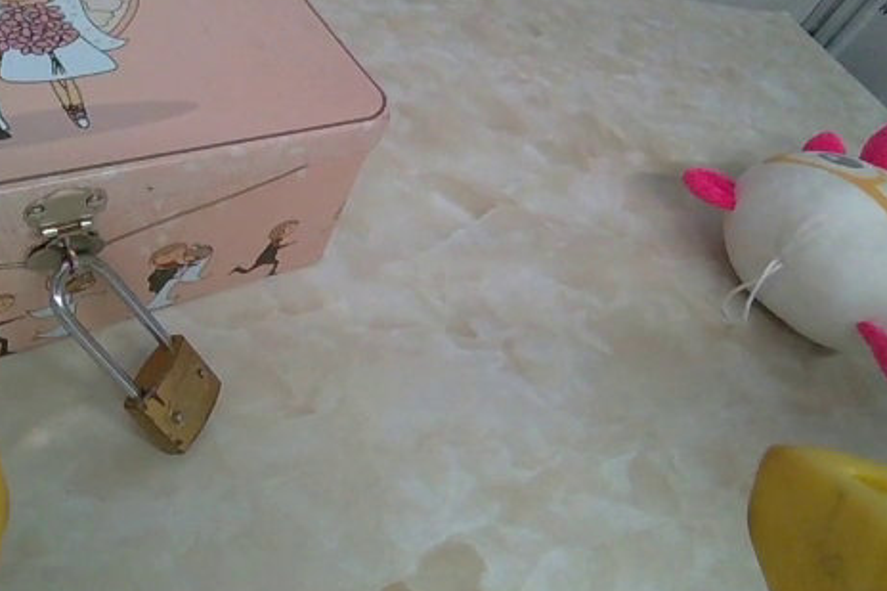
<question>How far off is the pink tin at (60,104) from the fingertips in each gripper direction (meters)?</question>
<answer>Left: 0.094 meters, then up: 0.001 meters, then forward: 0.143 meters.</answer>
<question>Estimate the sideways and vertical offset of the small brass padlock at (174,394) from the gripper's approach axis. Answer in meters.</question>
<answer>Left: 0.065 meters, then down: 0.089 meters.</answer>
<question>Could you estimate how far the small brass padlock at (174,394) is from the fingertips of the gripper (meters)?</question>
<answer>0.163 meters.</answer>
